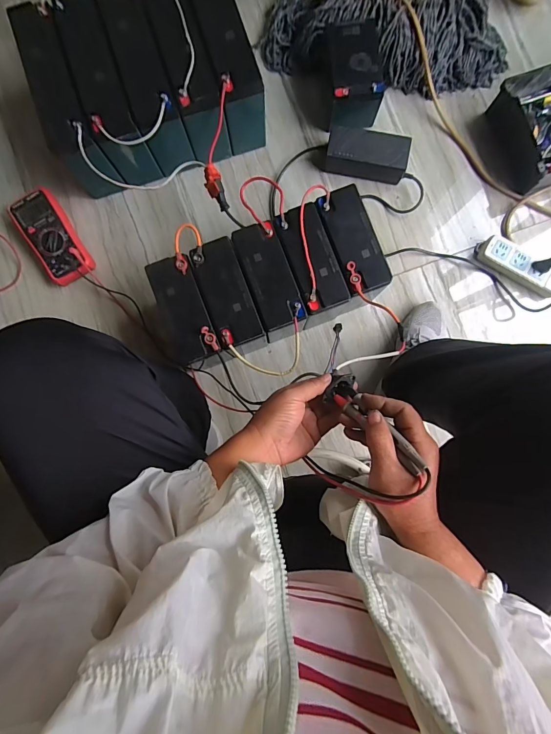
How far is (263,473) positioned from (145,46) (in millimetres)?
747

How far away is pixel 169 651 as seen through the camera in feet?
0.514

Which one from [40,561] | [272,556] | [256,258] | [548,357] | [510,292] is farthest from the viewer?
[510,292]

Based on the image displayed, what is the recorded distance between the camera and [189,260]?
1.987 ft

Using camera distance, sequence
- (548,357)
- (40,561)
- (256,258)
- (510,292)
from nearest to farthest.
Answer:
(40,561)
(548,357)
(256,258)
(510,292)

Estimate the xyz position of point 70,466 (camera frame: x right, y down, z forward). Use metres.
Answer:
(-0.181, 0.088, 0.320)

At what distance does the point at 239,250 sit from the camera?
60.8cm

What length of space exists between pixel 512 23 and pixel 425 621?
1.191m

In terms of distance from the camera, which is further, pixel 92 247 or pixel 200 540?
pixel 92 247

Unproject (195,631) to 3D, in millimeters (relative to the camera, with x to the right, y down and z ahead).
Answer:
(-40, 132, 181)

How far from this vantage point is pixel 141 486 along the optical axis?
34.0 cm

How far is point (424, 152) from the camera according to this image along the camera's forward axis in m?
0.798

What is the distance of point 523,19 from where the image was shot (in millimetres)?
820

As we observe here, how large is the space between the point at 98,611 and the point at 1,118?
3.482ft

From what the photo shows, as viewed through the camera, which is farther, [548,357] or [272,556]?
[548,357]

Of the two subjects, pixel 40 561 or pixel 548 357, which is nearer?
pixel 40 561

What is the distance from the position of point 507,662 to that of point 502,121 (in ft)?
3.112

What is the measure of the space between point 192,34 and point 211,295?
455 millimetres

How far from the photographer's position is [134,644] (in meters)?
0.154

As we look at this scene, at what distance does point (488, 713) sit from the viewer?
0.178 m

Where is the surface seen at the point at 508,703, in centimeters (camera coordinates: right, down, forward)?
(11.3, 16.4, 17.7)

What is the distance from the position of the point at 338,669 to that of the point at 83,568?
179 mm

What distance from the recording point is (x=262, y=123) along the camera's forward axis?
0.731 meters
